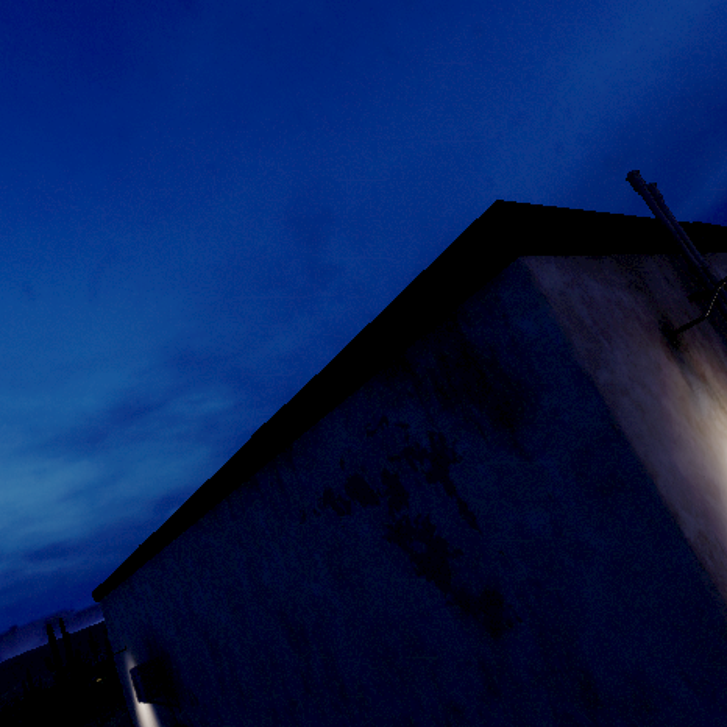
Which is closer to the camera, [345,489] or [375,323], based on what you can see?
[375,323]

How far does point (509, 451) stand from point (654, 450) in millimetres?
676

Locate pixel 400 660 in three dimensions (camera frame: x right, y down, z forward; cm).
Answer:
(27, 216, 358)

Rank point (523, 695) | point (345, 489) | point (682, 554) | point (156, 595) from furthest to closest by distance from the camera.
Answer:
point (156, 595), point (345, 489), point (523, 695), point (682, 554)

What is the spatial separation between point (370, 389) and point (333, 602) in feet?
6.58

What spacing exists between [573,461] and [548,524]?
392mm

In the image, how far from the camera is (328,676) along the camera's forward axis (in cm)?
440

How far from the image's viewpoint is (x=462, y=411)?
9.18 ft

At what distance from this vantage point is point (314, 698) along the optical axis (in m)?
4.66

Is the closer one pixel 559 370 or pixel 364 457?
pixel 559 370

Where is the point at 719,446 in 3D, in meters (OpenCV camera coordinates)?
(1.93, 0.45, 2.61)

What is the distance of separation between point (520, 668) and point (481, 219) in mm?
2464

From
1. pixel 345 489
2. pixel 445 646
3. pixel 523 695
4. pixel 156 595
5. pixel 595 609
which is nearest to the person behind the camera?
pixel 595 609

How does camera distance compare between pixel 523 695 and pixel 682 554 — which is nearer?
pixel 682 554

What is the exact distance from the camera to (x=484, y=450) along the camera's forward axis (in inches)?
107

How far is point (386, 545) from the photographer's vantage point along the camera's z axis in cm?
350

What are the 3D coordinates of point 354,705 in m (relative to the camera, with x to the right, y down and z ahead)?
(-0.06, 2.86, 4.14)

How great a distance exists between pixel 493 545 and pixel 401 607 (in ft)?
3.58

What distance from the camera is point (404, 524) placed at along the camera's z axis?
10.9 feet

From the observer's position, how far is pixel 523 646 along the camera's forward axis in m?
2.72

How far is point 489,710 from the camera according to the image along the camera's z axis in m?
2.99

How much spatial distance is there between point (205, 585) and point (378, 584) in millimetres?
3702

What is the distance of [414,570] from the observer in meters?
3.32
